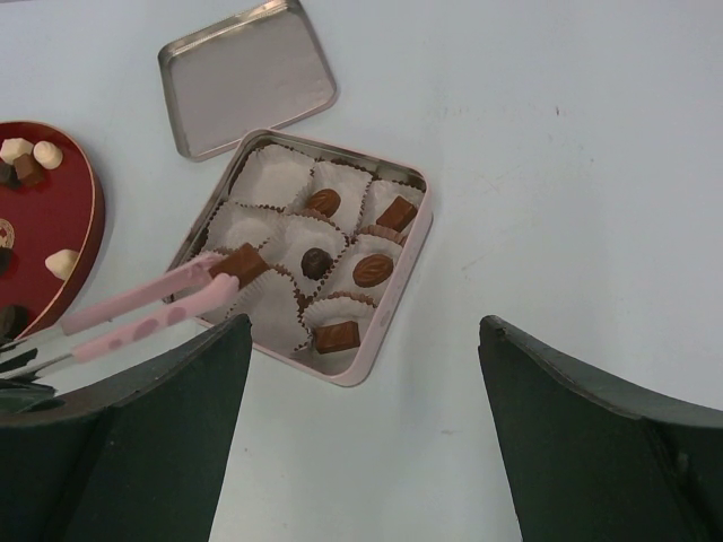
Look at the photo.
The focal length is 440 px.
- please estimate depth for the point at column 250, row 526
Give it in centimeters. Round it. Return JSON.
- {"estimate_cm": 34}
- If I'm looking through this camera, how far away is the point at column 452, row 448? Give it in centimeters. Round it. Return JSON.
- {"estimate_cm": 33}
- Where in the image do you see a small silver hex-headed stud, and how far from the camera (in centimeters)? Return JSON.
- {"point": null, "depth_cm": null}
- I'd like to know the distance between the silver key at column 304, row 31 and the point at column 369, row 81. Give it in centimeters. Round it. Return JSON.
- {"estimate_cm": null}
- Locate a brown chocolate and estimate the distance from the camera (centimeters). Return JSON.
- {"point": [241, 263], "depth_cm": 30}
